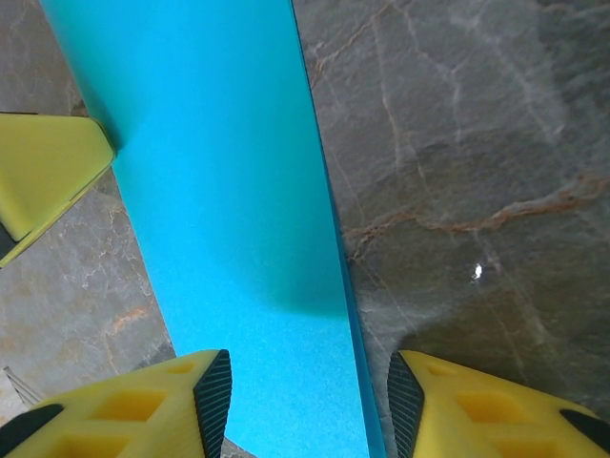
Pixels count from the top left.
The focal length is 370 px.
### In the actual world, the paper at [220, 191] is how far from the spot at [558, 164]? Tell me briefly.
Close to 8.0 cm.

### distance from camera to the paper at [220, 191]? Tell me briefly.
Somewhere near 10.5 cm.

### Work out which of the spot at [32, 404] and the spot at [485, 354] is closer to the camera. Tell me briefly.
The nearer one is the spot at [485, 354].

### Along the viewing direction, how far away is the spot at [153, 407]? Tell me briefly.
Roughly 7.2 cm.

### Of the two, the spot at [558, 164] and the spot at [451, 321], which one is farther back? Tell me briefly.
The spot at [451, 321] is further away.

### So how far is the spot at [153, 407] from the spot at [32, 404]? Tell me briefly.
It comes to 68.0 cm.

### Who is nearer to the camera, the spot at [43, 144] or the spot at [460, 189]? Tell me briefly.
I'd say the spot at [460, 189].

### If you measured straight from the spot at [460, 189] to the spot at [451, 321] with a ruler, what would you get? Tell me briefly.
Just about 2.9 cm.

